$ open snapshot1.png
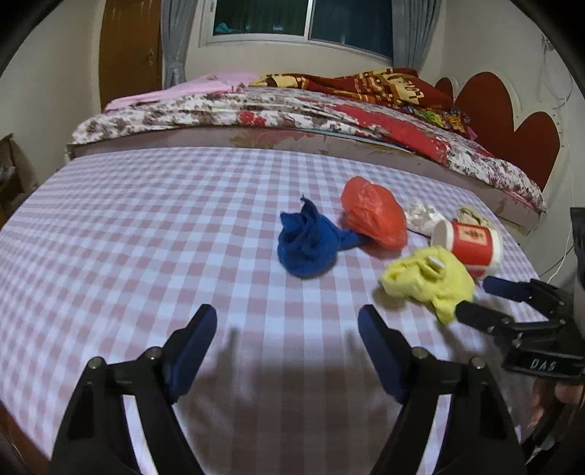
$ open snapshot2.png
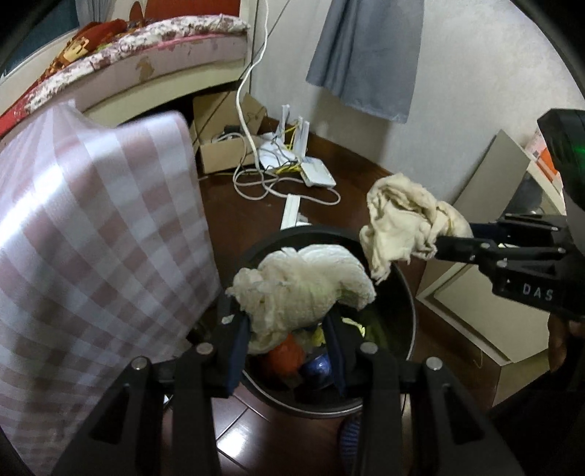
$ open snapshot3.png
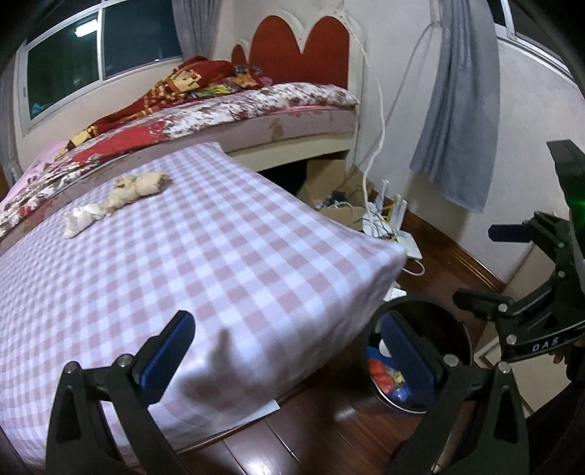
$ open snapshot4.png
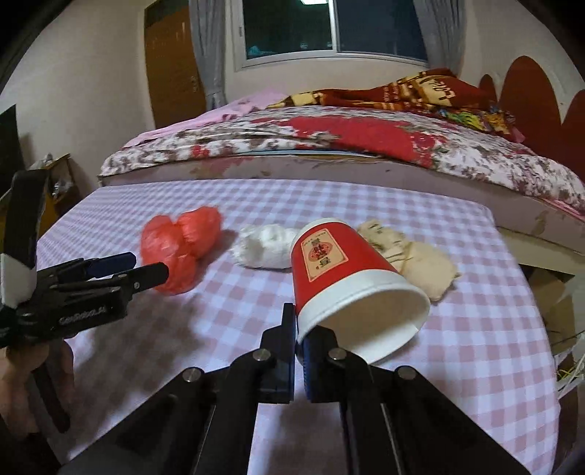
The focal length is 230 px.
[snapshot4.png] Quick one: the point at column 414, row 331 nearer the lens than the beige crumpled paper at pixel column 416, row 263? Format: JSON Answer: {"estimate": true}
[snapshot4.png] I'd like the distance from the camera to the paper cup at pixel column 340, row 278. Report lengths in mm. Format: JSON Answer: {"estimate_mm": 98}
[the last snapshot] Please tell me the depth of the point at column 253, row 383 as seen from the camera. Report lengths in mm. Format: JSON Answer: {"estimate_mm": 66}
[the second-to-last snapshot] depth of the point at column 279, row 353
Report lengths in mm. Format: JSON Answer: {"estimate_mm": 155}
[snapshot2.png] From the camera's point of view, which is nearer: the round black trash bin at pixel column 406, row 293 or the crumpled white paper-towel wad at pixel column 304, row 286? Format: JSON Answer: {"estimate": "crumpled white paper-towel wad"}
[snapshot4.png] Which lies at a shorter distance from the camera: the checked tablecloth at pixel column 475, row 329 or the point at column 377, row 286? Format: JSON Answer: {"estimate": "point at column 377, row 286"}
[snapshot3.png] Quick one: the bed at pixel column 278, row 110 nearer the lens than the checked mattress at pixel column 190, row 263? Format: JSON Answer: {"estimate": false}
